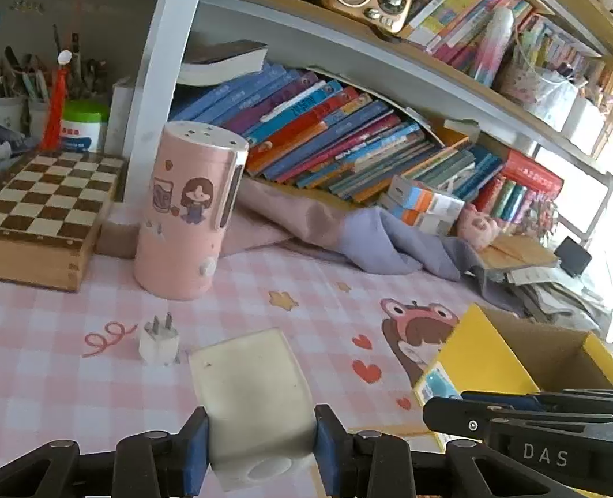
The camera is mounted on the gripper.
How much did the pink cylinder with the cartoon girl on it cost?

The photo doesn't show its price, so I can't tell.

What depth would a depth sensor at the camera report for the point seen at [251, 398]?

About 12.9 centimetres.

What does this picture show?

A robotic gripper holds a pale rectangular object above a desk with a pink checked covering, with a pink cylinder, a checkered board, a yellow box and shelves of books around it.

